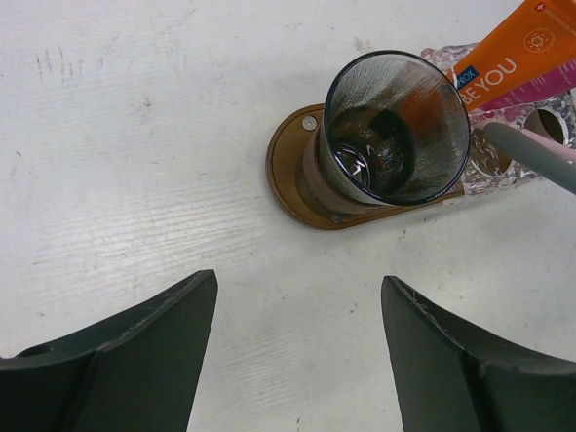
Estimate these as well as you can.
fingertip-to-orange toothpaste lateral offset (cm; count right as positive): 12.3
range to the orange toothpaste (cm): 19.3
